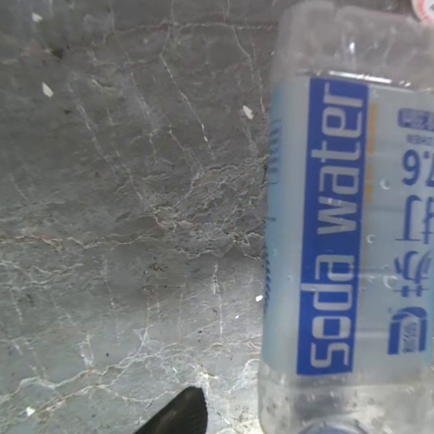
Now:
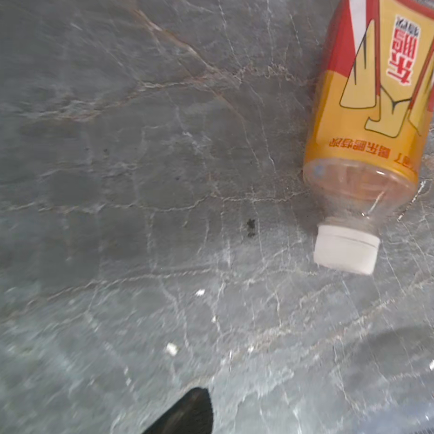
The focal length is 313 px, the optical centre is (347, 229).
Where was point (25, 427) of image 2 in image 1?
[113, 164]
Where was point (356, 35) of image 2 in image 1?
out of view
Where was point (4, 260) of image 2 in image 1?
out of view
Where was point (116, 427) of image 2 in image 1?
[196, 184]
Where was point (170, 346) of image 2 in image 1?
[245, 109]
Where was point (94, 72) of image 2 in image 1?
out of view
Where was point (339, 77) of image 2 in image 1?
out of view
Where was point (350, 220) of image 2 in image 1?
out of view
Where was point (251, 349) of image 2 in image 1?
hidden
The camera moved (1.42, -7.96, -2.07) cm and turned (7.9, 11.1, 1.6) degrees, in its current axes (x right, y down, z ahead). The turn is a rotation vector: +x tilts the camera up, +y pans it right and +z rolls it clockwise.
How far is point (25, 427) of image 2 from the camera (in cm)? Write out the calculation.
Match in image 1: (113, 164)
Lens distortion: small, but non-square pixels can throw off triangulation
Depth by eye ~ 12.6 cm
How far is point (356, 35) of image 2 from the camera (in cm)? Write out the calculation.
Match in image 1: out of view, so can't triangulate
Depth by eye ~ 14.2 cm
